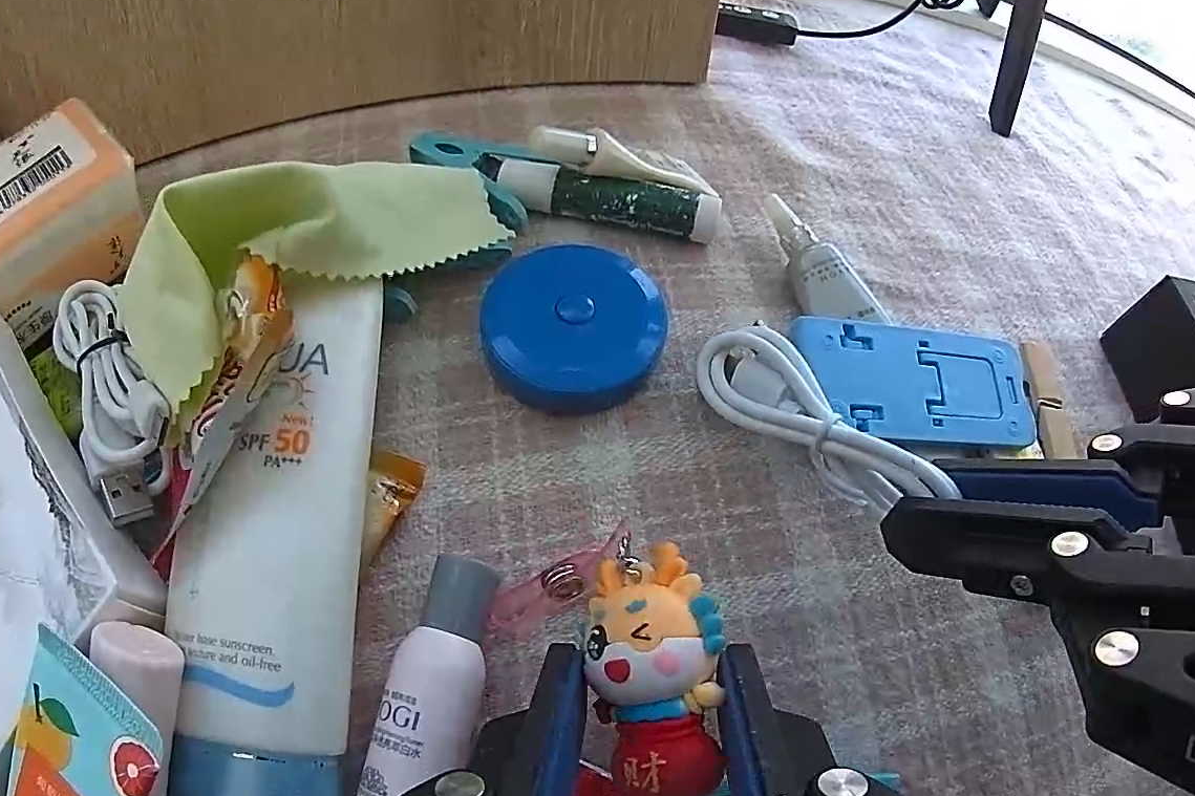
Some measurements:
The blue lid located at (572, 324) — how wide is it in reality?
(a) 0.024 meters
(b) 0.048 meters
(b)
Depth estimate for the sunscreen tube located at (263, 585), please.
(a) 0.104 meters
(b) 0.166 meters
(a)
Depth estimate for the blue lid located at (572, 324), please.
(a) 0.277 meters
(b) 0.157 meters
(b)
